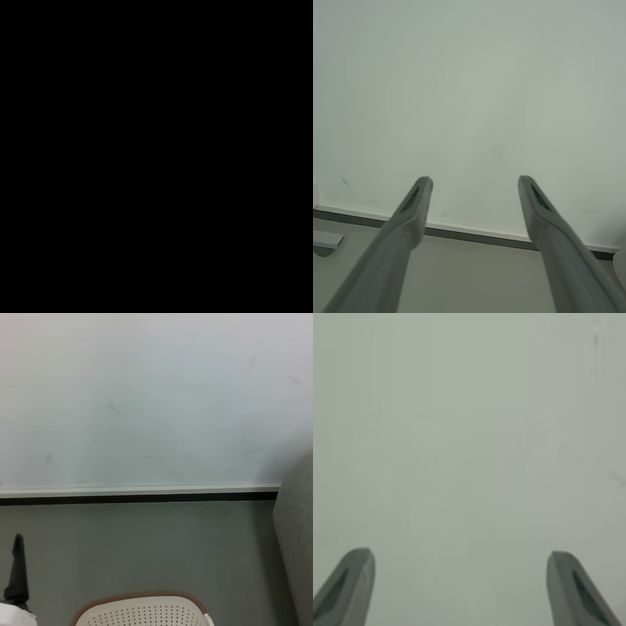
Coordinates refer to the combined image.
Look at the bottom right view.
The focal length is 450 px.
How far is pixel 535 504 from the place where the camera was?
1.938 feet

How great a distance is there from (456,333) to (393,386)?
10.6 centimetres

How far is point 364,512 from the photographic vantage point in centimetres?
65.0

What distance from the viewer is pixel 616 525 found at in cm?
57.4

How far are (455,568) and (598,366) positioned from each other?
33.6 centimetres

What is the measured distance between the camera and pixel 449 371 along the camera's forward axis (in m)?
0.570

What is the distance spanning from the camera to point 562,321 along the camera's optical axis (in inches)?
20.80

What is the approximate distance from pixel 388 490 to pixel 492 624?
0.260m

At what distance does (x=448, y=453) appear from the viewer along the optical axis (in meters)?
0.598

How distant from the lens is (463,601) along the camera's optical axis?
656mm

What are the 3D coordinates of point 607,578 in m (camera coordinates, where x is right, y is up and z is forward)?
(0.189, -0.151, 0.595)

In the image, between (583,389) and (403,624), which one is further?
(403,624)

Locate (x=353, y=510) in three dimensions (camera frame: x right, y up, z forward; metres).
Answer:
(-0.178, -0.061, 0.653)

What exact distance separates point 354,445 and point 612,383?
0.348 m

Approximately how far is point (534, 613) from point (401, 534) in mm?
232

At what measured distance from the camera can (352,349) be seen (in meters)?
0.590

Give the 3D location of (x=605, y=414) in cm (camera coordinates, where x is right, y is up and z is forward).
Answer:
(16.0, 6.5, 54.3)

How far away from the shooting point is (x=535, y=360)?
0.545 m

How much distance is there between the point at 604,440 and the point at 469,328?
0.211m
